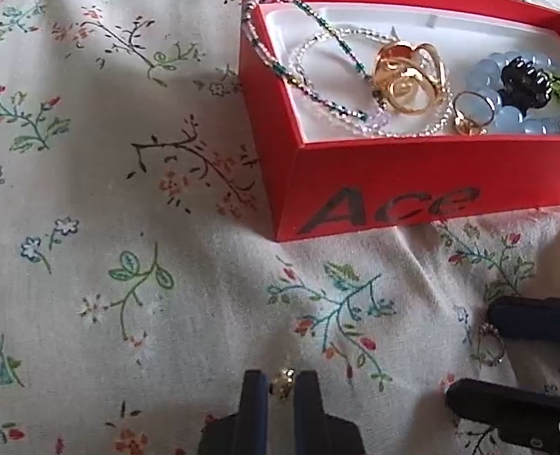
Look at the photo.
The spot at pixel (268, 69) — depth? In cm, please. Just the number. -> 12.4
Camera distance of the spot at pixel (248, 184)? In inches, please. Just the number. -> 6.4
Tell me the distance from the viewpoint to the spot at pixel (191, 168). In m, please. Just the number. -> 0.160
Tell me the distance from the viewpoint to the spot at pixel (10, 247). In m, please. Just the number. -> 0.134
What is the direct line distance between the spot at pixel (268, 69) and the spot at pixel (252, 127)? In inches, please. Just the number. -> 2.1
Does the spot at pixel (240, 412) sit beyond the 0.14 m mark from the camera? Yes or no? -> No
